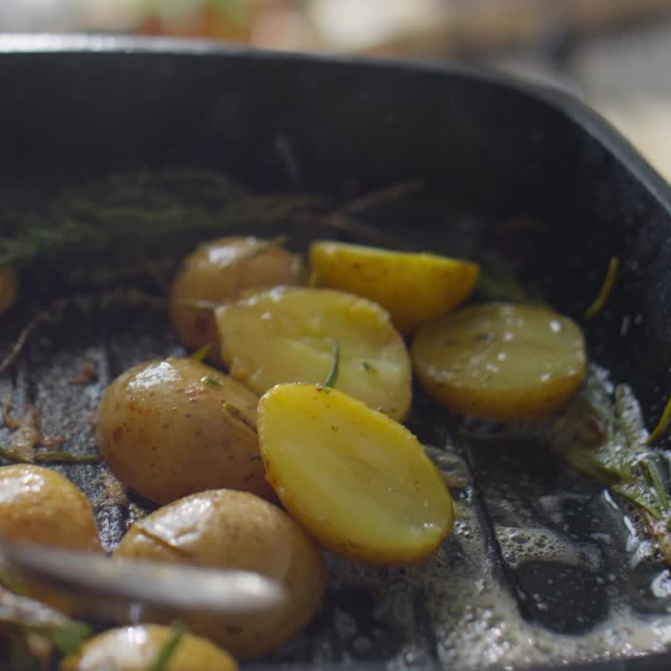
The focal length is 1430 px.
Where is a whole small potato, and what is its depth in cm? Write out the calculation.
Location: (240, 549)
Endpoints: (157, 511), (314, 611)
Span in pixels = √((314 - 157)² + (611 - 511)²) = 186 px
Actual span ≈ 3.7 cm
Depth = focal length · actual span / span in pixels = 1430 · 3.7 / 186 = 28.4 cm
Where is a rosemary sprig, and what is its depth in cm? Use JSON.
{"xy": [164, 215], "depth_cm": 40.2}
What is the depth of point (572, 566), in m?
0.32
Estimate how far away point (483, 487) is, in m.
0.34
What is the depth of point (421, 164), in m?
0.43
